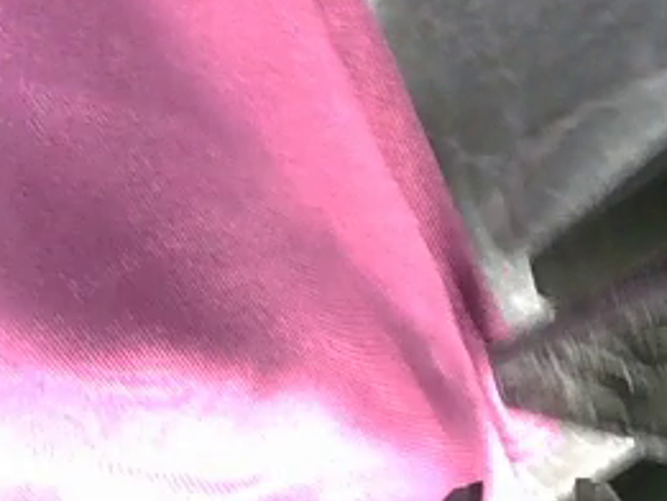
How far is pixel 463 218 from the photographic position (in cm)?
16.3

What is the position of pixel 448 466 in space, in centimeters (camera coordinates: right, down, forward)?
(1.9, 3.5, 16.2)

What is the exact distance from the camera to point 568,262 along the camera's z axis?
0.160 metres

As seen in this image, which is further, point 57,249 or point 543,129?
point 543,129

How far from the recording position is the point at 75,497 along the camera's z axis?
14.9 cm

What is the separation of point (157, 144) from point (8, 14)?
2.0cm

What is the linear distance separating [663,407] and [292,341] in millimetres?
52

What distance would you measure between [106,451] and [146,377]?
14 millimetres

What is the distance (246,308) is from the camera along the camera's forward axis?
0.139 meters

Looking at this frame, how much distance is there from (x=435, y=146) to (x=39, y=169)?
5.8 centimetres

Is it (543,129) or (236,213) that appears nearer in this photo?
(236,213)

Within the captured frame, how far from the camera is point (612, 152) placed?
165mm

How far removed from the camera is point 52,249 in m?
0.131

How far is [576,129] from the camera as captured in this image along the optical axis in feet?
0.530

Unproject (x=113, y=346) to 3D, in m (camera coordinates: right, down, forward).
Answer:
(-0.028, 0.013, 0.138)

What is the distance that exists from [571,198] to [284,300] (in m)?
0.056

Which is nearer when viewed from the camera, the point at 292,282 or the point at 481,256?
the point at 292,282

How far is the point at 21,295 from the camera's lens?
132mm

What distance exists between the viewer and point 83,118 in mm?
125

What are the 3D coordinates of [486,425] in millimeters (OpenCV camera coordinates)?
(25, 28, 161)

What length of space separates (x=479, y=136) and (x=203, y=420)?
60 millimetres
